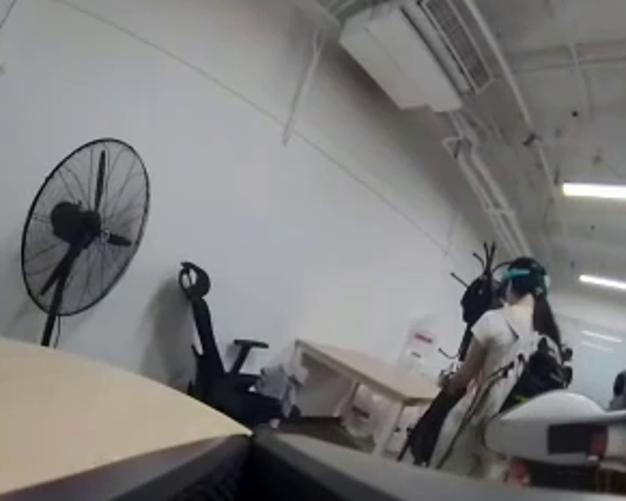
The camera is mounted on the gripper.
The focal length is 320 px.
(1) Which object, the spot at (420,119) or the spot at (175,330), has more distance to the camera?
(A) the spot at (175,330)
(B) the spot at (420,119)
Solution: (B)
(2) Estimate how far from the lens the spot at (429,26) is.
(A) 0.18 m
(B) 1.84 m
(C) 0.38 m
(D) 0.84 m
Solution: (B)
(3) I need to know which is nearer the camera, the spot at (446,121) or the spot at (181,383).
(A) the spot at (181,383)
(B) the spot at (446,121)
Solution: (A)
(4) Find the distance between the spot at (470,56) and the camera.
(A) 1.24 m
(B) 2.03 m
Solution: (B)
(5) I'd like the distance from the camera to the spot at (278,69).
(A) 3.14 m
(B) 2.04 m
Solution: (B)
